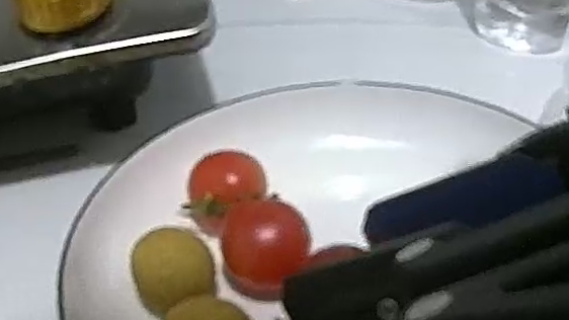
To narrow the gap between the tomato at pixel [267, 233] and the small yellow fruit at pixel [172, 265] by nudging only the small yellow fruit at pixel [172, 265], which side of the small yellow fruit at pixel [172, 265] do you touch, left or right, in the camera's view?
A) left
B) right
A) left
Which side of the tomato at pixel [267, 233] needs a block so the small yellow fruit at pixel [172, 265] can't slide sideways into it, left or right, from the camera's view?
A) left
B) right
A) left
